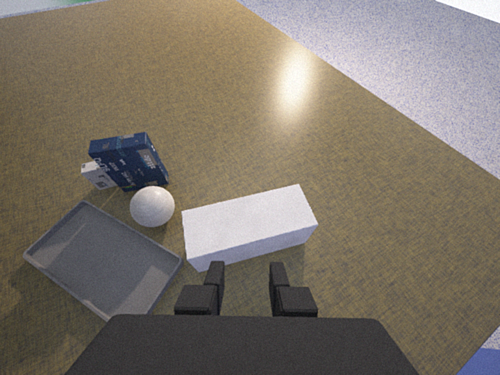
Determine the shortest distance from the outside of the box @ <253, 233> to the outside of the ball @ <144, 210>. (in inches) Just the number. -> 1.5
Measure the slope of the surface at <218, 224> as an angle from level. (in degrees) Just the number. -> 0
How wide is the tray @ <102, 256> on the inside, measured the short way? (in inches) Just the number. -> 4.2
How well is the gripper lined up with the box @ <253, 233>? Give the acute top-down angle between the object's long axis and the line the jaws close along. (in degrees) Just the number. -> 16
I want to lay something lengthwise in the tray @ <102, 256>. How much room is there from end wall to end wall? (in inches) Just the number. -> 8.5
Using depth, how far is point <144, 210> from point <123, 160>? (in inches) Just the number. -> 3.5
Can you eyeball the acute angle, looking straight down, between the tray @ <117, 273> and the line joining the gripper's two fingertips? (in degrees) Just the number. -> 27
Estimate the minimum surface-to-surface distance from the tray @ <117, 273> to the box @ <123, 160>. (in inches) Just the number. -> 1.8
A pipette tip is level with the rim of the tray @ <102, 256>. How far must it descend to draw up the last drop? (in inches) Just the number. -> 0.5
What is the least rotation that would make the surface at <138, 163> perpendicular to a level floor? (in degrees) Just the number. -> 0
